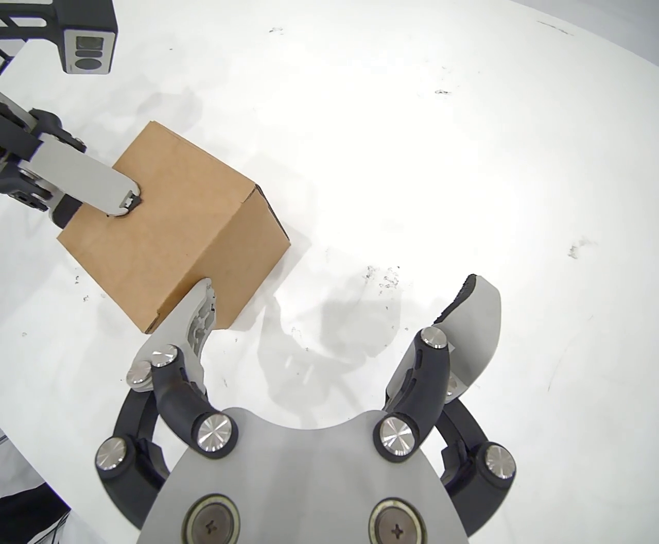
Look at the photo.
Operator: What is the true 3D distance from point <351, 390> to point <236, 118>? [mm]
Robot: 247
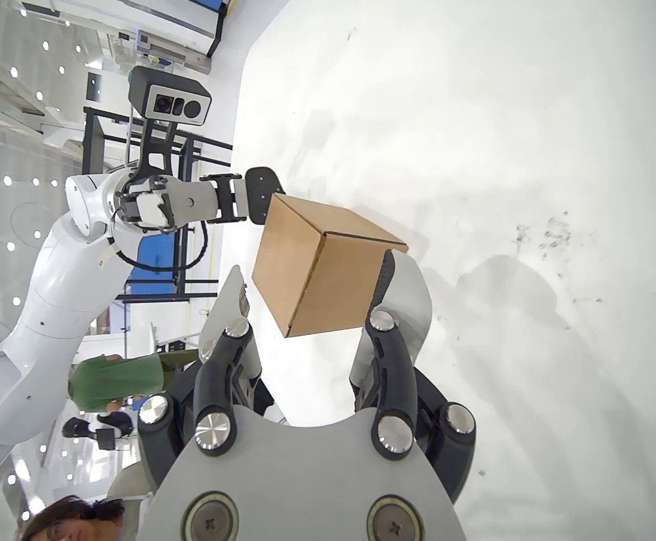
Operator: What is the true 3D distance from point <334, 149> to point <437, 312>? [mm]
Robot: 200
